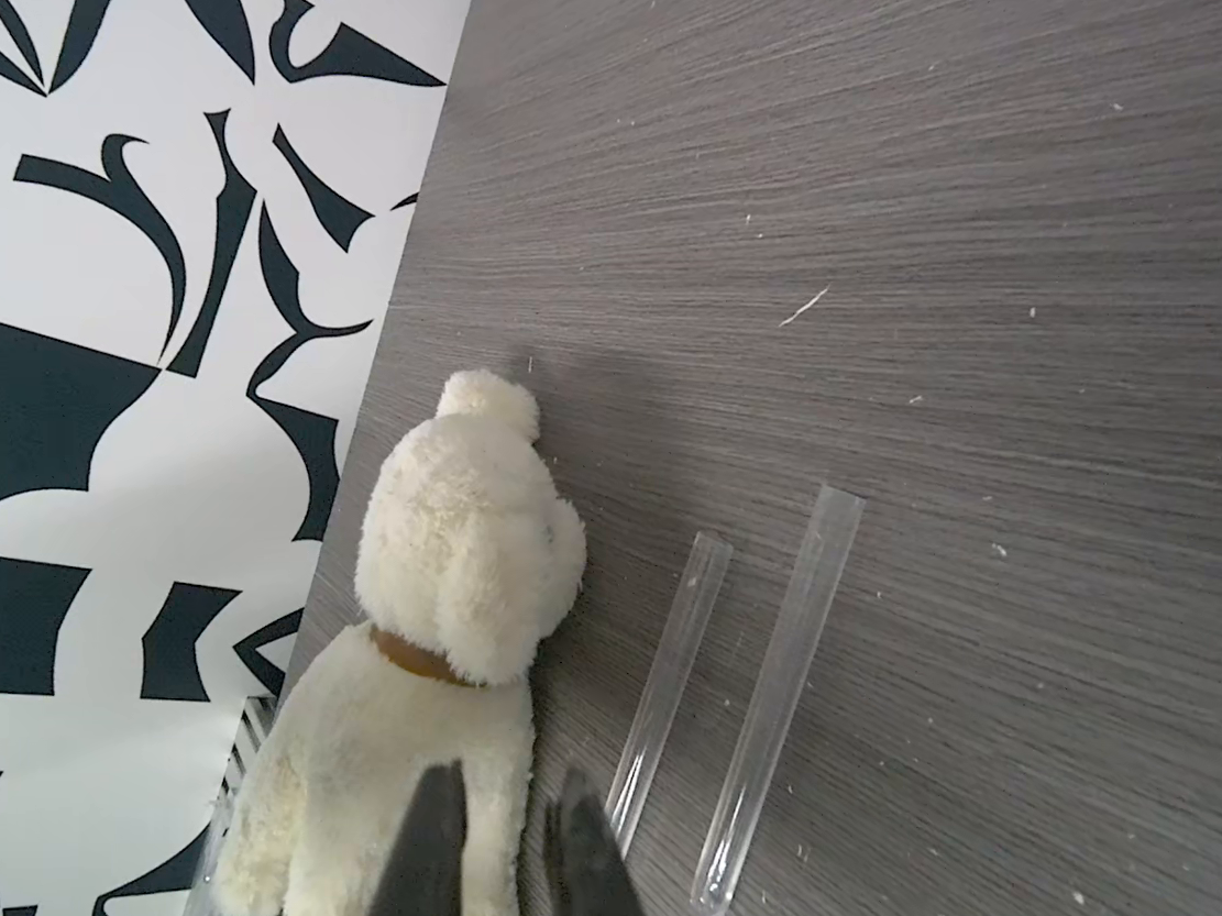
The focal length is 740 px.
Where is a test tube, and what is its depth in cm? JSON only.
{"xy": [816, 576], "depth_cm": 26.8}
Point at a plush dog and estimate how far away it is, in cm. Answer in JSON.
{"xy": [413, 695], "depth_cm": 31.7}
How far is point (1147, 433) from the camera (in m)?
0.20
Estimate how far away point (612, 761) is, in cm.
32.4
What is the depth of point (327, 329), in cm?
68.8
